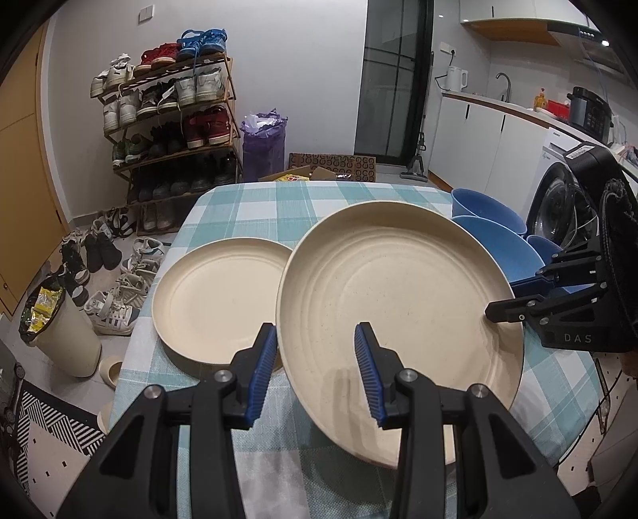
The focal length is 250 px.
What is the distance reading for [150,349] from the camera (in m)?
0.214

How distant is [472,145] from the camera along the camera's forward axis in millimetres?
1370

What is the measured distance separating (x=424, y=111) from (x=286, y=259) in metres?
2.101

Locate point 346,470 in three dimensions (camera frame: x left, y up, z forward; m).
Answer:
(-0.024, -0.167, 0.147)

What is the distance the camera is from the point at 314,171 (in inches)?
45.54

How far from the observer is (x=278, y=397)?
197 millimetres

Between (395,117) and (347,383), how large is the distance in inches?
85.41

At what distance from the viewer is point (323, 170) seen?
1.109m

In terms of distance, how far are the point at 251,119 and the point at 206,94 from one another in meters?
0.229

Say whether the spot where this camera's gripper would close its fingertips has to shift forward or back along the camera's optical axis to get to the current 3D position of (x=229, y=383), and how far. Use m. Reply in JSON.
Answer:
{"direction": "back", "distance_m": 0.060}

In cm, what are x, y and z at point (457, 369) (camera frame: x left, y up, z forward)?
(-9.9, -7.4, 14.2)

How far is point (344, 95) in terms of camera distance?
41.34 inches

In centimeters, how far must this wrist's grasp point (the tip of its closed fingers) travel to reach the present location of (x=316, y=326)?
1.8

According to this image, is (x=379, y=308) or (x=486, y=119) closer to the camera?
(x=379, y=308)

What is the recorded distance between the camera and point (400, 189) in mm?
598

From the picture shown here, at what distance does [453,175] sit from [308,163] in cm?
124.9

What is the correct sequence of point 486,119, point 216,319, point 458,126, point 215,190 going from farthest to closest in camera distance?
point 458,126 → point 486,119 → point 215,190 → point 216,319

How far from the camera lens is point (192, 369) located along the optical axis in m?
0.208

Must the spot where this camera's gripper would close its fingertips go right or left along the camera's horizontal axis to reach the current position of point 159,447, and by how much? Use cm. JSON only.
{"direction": "left", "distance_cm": 4.5}

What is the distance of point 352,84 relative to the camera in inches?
39.76

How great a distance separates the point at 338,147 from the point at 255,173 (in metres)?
0.536

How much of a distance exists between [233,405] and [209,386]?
1.0 centimetres

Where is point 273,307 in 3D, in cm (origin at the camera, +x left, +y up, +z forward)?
(5.1, -4.8, 27.8)

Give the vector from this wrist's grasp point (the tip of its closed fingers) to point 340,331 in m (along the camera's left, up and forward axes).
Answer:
(-0.015, -0.008, 0.021)

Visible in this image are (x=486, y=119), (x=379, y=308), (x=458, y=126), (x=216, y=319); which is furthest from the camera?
(x=458, y=126)

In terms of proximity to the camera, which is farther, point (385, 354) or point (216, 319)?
point (216, 319)

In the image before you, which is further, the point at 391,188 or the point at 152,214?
the point at 152,214
